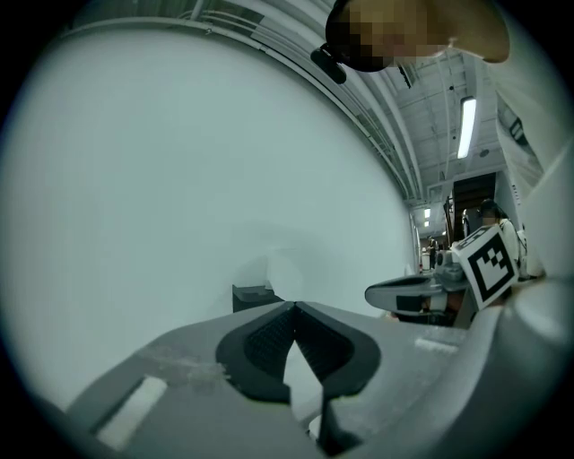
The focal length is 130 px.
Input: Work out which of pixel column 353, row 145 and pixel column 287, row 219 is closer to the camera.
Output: Pixel column 287, row 219.
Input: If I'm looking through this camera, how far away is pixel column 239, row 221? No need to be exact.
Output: 37 cm.
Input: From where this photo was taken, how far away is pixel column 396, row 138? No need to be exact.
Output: 117 cm.
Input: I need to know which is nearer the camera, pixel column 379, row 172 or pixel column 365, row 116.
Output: Pixel column 365, row 116.
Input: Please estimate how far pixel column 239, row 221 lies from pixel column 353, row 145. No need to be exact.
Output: 128 cm.
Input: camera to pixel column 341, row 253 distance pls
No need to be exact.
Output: 65 cm.
